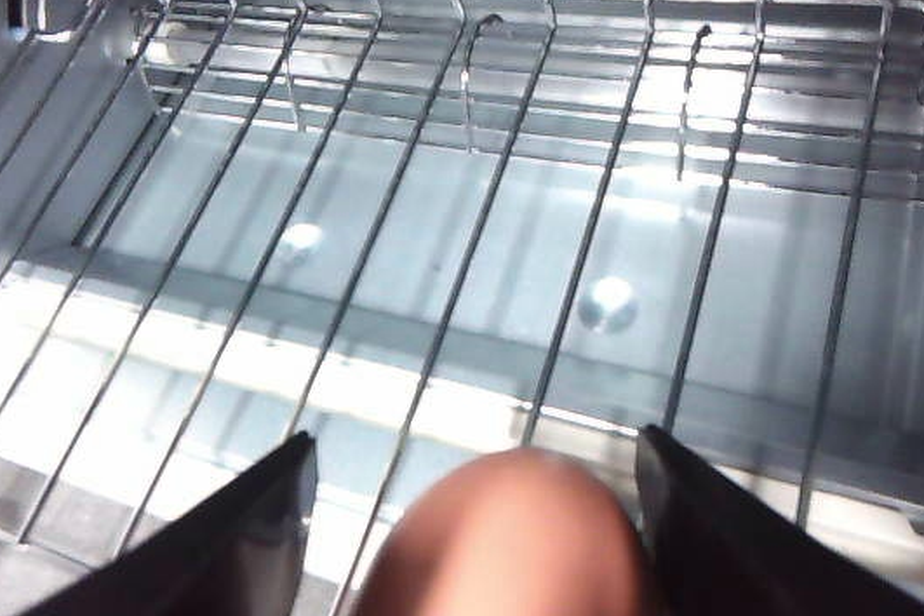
Input: Give me the fingertip distance to the egg seen at (505,571). In mm, please. Just the number.
Output: 31
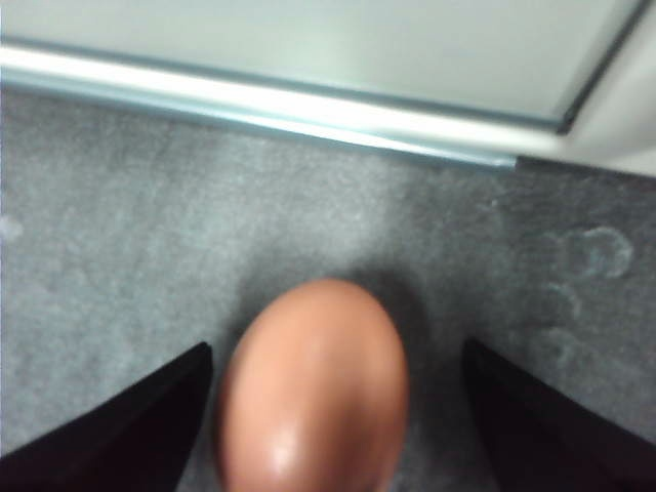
Input: Give me the fingertip distance to the egg seen at (313,384). In mm, please. Just the number.
Output: 29
